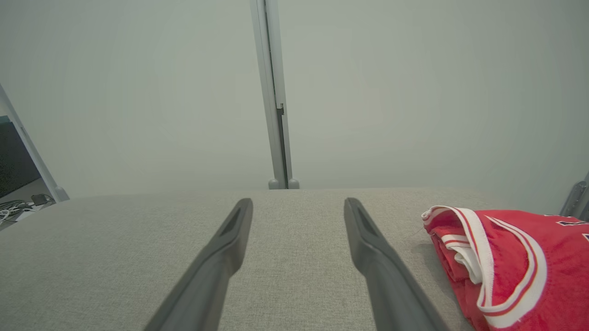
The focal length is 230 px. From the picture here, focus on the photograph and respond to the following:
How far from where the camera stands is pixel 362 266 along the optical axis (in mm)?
83

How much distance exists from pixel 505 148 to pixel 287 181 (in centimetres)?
71.6

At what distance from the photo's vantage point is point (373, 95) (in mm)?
671

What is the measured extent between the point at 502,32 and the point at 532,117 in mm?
264

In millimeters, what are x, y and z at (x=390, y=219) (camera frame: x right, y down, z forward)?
(161, 60, 373)

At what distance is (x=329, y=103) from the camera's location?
2.293ft

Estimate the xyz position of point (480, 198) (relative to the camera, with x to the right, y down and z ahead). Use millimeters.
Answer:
(355, 29, 421)

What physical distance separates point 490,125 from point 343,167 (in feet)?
1.477

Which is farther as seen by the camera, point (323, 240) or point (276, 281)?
point (323, 240)

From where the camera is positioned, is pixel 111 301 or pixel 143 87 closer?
pixel 111 301

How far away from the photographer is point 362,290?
25.5 cm

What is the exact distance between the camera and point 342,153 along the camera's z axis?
0.765m

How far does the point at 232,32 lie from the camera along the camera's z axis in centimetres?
64.9

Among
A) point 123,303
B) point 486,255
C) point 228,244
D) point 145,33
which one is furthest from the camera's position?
point 145,33

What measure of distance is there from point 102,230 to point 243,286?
317mm

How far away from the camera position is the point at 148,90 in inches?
29.33

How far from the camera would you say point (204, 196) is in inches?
19.64

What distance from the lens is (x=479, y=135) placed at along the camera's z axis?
2.222 ft

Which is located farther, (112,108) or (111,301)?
(112,108)

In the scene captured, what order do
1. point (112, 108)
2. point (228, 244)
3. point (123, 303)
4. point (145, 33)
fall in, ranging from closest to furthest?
1. point (228, 244)
2. point (123, 303)
3. point (145, 33)
4. point (112, 108)

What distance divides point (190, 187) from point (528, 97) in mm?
1138

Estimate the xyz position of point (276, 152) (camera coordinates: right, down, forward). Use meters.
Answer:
(-0.060, -0.109, 0.801)

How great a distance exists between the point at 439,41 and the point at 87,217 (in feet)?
3.096
